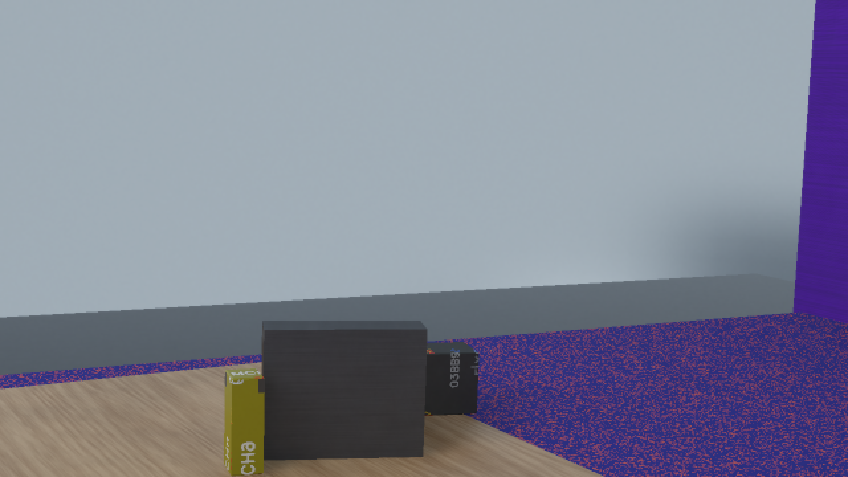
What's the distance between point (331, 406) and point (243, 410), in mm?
58 mm
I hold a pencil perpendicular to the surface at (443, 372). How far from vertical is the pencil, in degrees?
90 deg
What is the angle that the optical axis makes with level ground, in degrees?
7 deg
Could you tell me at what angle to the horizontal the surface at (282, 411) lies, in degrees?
90 deg
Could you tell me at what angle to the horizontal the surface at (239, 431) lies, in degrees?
90 deg
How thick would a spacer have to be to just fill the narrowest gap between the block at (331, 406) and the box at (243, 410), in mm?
5 mm
